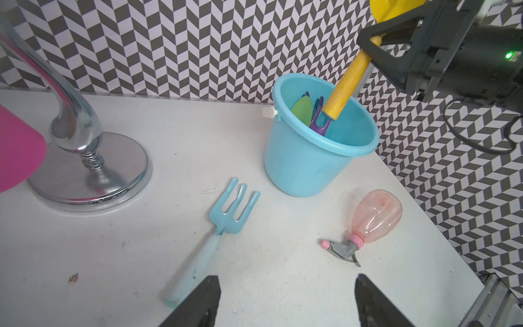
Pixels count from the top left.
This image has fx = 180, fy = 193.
Which way, left or right, should the robot turn its wrist to bring the translucent pink spray bottle located at (376, 217) to the middle of the picture?
(A) left (B) right
B
Suppose the robot spins its wrist half a turn around the camera's viewing axis. Would the pale blue fork located at (224, 220) then appear left or right of the translucent pink spray bottle located at (376, 217)?
(A) right (B) left
A
